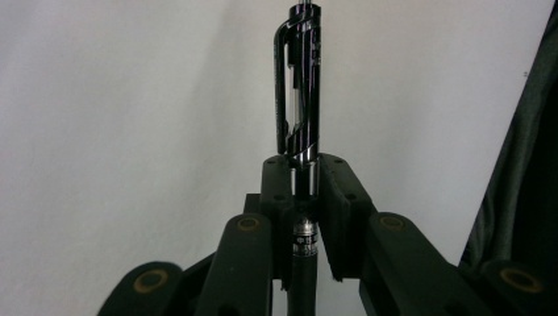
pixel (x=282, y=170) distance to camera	8.7cm
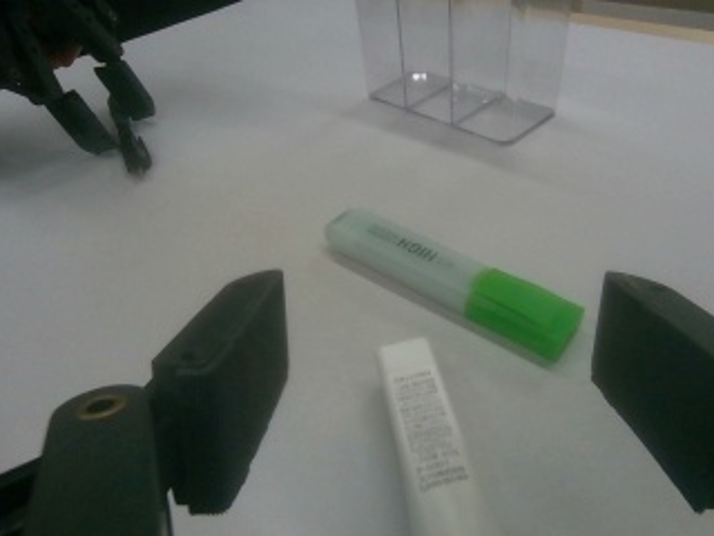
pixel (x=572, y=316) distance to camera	17.1cm
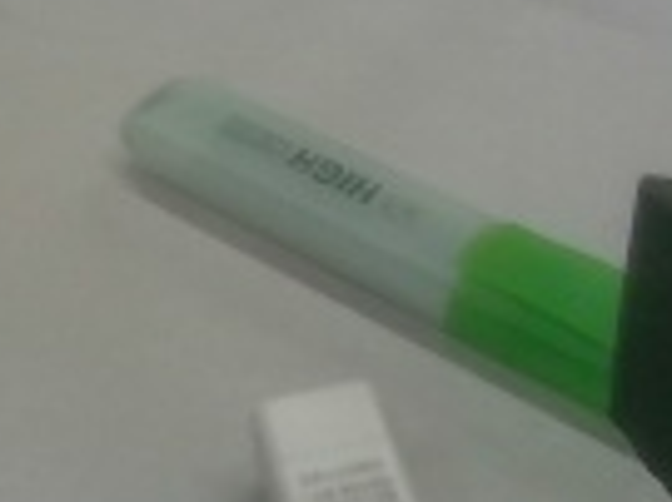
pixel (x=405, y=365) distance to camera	19.9cm
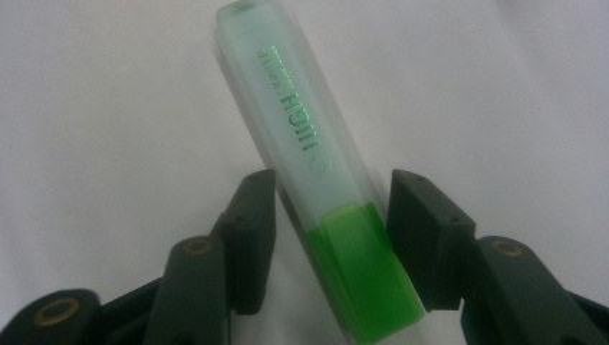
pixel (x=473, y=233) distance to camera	6.7cm
